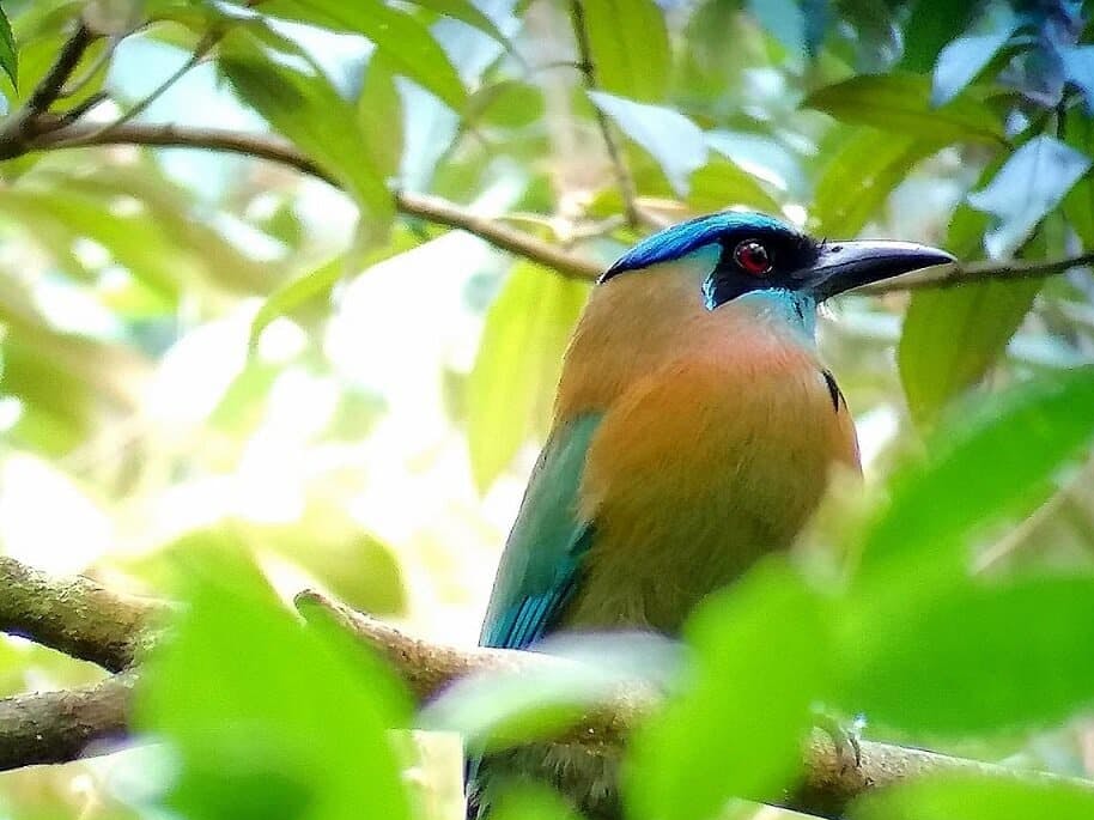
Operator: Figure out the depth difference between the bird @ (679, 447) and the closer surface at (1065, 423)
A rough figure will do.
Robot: 295 mm
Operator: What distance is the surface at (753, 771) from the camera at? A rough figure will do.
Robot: 263 mm
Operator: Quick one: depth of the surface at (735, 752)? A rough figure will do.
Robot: 263 mm
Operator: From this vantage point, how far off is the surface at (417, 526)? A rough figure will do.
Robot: 772 mm
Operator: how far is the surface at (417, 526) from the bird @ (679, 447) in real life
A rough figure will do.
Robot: 232 mm
